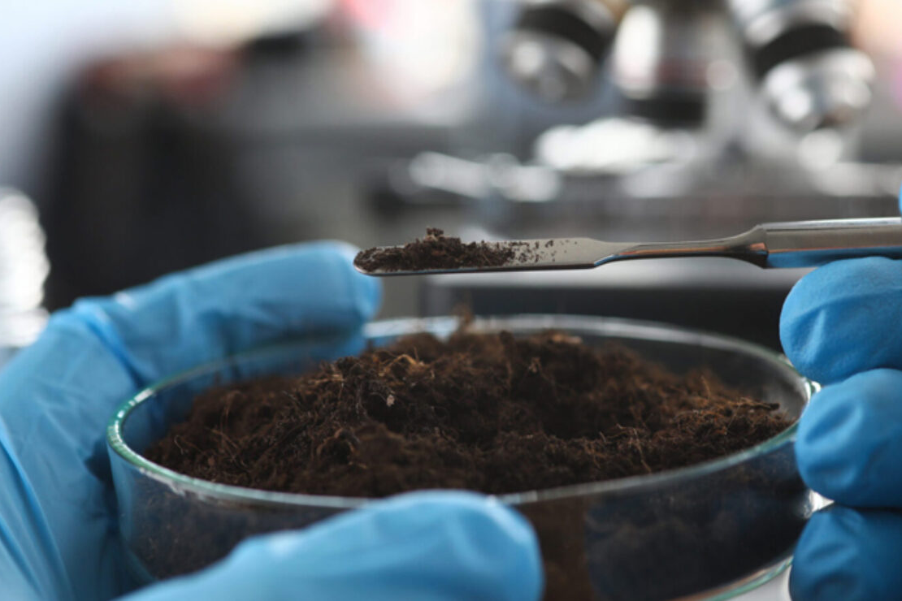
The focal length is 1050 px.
How far away from the viewer does the metal spatula near (817, 244) sit? about 14.0 centimetres
In the actual world, the metal spatula near (817, 244) is how far from the soil sample on spatula near (440, 254)? about 5.0 centimetres
Next: the point at (139, 318) or the soil sample on spatula near (440, 254), which is closer to the camera? the soil sample on spatula near (440, 254)
Now find how far the point at (139, 318) is from the soil in petri dish near (463, 419). about 8.6 centimetres
The point at (201, 312) closer than 8 centimetres to the lens? nope
How far does the soil in petri dish near (463, 419) lie from the point of view of this shot? about 13.3 centimetres
